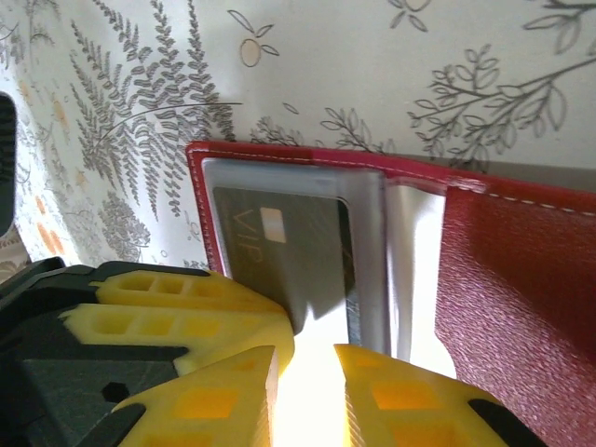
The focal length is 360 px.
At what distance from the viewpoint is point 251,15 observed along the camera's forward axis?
103mm

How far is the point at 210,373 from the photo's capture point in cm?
7.4

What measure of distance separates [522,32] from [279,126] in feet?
0.217

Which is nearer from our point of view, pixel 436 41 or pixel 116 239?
pixel 436 41

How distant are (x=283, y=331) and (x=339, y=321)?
19 mm

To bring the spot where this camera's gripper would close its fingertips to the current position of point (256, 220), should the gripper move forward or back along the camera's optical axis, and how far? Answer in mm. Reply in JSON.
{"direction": "forward", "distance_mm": 22}

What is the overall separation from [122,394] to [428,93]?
0.101m

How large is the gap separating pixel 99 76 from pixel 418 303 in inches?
6.99

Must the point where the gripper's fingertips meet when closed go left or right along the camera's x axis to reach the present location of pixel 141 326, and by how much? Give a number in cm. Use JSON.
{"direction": "left", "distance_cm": 4.5}

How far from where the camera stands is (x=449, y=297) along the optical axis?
0.297 feet

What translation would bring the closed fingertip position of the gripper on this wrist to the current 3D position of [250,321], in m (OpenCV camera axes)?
(-0.016, -0.006, 0.017)

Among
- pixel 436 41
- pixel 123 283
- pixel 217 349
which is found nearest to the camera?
pixel 436 41

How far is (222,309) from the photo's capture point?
117 millimetres

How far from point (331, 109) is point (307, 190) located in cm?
2.3

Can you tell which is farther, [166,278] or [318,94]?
[166,278]

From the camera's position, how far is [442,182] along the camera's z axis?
0.266 ft

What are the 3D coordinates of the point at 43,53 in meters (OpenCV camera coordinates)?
(-0.149, -0.098, 0.208)

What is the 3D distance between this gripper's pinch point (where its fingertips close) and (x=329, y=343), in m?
0.025

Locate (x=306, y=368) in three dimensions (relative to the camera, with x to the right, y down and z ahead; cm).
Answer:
(0.2, 5.3, 13.3)

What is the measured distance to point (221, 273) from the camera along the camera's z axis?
0.152 metres

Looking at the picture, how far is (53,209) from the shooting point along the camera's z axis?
0.326 meters

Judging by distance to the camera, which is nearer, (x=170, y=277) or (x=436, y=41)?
(x=436, y=41)

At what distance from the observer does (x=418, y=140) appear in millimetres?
85

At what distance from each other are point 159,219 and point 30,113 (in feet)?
0.549

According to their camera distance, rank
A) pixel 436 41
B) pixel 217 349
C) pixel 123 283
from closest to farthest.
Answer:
pixel 436 41, pixel 217 349, pixel 123 283

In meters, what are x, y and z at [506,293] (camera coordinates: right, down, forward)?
(0.046, 0.016, 0.080)

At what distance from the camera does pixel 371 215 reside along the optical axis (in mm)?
92
